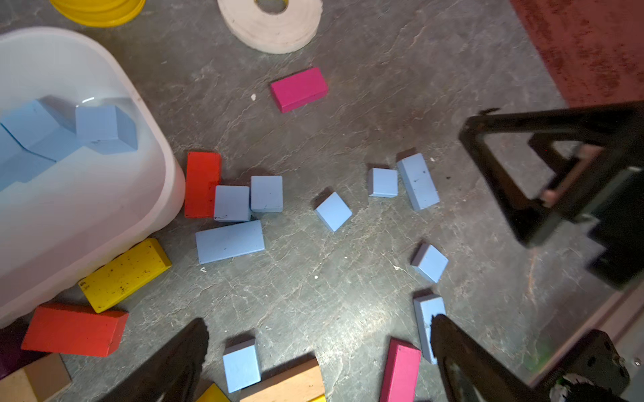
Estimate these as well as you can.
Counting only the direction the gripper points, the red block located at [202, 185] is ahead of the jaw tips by 13.9 centimeters.
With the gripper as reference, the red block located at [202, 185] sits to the left.
